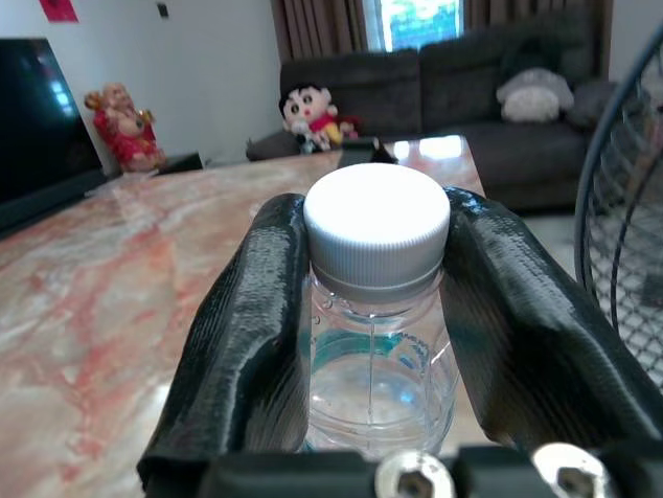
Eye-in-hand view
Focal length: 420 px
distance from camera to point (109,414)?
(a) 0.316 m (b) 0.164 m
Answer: (a)
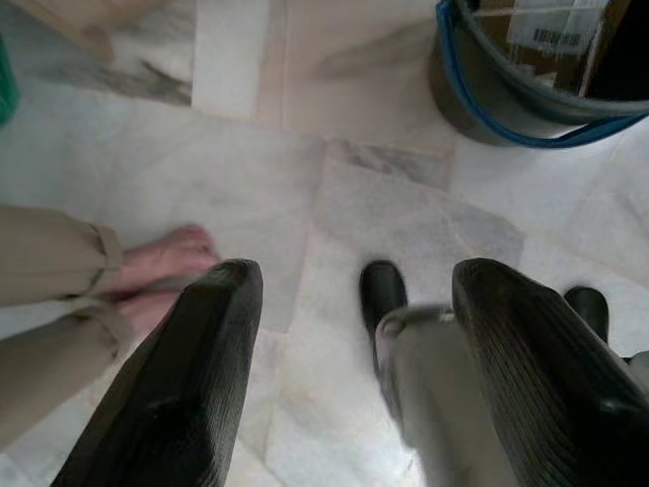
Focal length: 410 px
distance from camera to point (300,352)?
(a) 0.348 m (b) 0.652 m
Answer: (b)
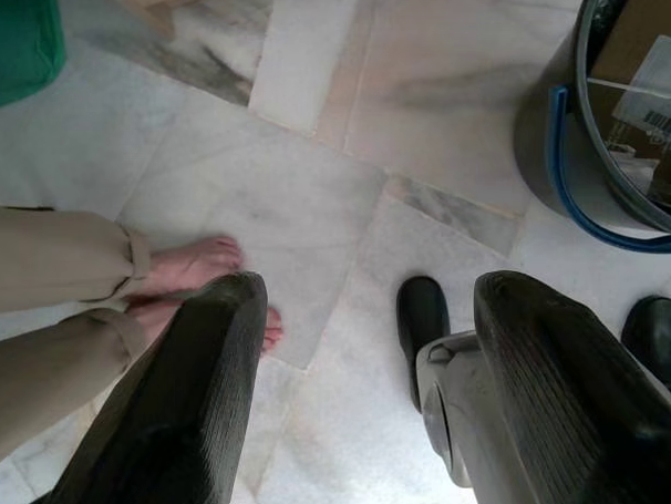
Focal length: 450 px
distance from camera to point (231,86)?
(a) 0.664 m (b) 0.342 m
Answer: (a)
